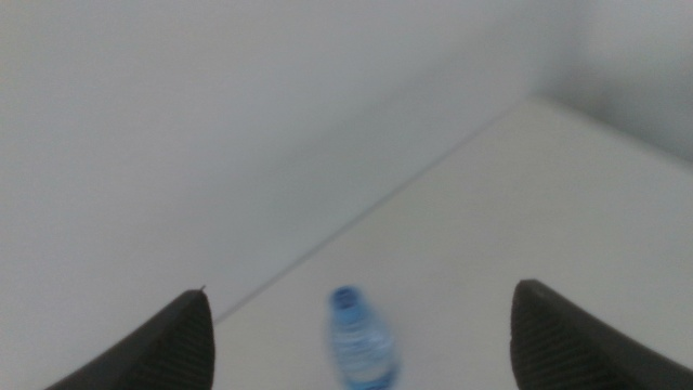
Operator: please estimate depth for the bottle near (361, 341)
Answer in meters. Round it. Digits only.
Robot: 0.46
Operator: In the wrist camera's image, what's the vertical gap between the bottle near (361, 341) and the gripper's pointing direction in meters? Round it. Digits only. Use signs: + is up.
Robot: -0.22
